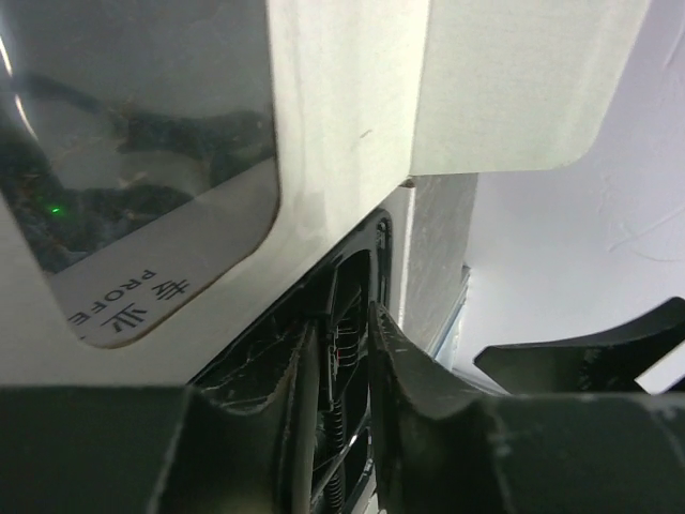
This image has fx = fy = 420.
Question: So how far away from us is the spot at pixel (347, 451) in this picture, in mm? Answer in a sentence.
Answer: From the viewpoint of this photo, the spot at pixel (347, 451) is 209mm away.

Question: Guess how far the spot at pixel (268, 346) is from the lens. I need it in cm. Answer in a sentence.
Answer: In this image, the depth of the spot at pixel (268, 346) is roughly 10.9cm.

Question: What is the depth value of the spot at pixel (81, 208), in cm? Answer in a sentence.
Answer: Measured from the camera, the spot at pixel (81, 208) is 10.9cm away.

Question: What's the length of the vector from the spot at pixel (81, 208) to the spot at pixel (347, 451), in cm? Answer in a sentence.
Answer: Between the spot at pixel (81, 208) and the spot at pixel (347, 451), the distance is 16.3cm.

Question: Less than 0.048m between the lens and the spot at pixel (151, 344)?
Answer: No.

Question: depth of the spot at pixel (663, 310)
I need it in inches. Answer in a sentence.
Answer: The spot at pixel (663, 310) lies at roughly 9.2in from the camera.

